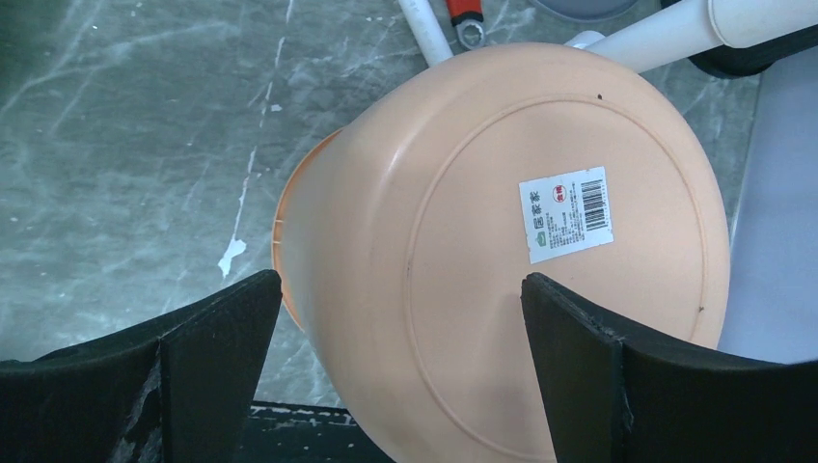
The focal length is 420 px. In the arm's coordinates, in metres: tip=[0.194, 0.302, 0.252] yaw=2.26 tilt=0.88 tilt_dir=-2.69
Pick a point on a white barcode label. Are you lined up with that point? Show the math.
White barcode label: at (566, 213)
Where the gripper would land if it went straight down: (400, 282)
Offset right in the image ≈ 0.065 m
Offset up in the image ≈ 0.024 m
Image right, in the arm's axes = (cos(yaw), sin(yaw)) = (cos(2.26), sin(2.26)) = (-0.636, 0.772)
Image up, in the arm's axes = (-sin(yaw), cos(yaw)) = (-0.772, -0.636)
Move = offset right × image right + offset up × image up = 0.065 × (-0.636, 0.772) + 0.024 × (-0.772, -0.636) = (-0.060, 0.035) m
New position = tip + move = (0.194, 0.302) + (-0.060, 0.035) = (0.134, 0.337) m
Distance to move = √((-0.060)² + 0.035²) = 0.069 m
Lined up (within 0.02 m)? 0.069 ≥ 0.02, so no
